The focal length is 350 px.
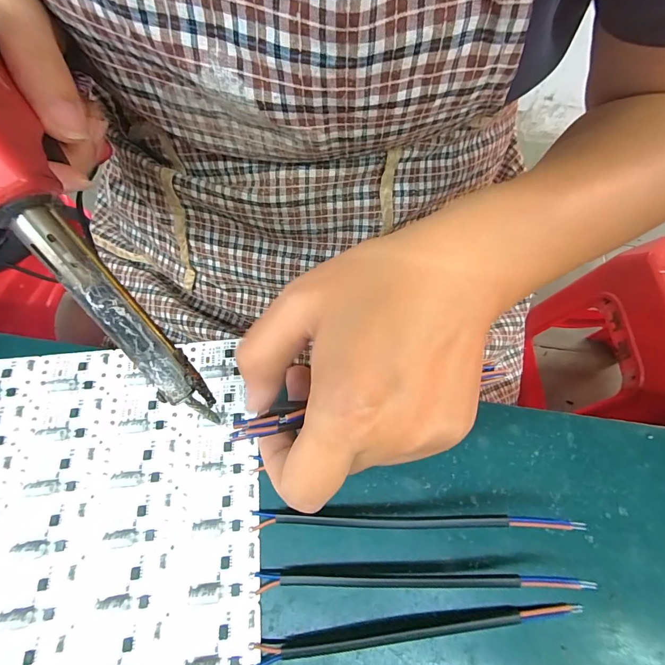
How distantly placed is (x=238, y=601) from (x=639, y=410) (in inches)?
23.05

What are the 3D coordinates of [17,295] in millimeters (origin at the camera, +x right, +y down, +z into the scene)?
(-466, -53, 524)

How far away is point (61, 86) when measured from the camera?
0.149 metres

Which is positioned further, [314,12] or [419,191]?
[419,191]

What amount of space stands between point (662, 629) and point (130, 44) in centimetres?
33.9

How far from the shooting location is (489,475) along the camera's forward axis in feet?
0.569

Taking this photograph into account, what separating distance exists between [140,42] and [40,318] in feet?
1.861

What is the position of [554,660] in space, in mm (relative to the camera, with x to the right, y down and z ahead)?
(95, 140, 144)

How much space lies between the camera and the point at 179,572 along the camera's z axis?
0.516ft

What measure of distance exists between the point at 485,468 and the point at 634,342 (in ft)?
1.715

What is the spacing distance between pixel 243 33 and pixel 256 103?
2.4 cm

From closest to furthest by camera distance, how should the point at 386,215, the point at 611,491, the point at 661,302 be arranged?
the point at 611,491 < the point at 386,215 < the point at 661,302

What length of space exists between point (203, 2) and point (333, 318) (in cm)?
12.5

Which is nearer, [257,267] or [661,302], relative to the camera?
[257,267]

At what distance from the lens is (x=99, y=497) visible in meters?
0.169

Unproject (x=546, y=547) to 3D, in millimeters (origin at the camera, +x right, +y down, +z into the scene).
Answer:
(102, 102, 161)

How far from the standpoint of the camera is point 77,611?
151 millimetres

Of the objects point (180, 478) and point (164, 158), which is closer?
point (180, 478)

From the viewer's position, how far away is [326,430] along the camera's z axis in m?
0.117

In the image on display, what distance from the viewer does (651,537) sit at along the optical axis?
0.534ft

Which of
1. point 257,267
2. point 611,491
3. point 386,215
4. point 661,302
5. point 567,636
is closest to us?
point 567,636

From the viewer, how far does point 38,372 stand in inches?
7.65

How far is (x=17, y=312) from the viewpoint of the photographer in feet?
1.729
